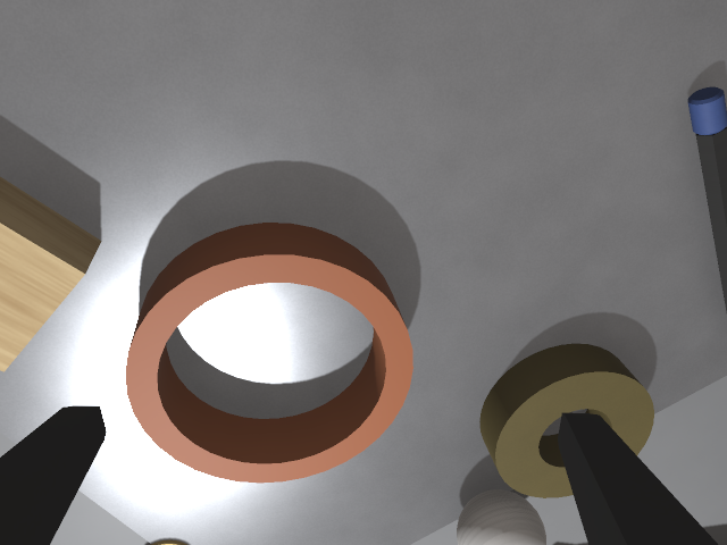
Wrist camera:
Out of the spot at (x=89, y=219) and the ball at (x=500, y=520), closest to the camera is the spot at (x=89, y=219).
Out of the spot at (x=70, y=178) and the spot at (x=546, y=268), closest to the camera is the spot at (x=70, y=178).
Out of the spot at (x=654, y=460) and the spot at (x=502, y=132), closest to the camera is the spot at (x=502, y=132).
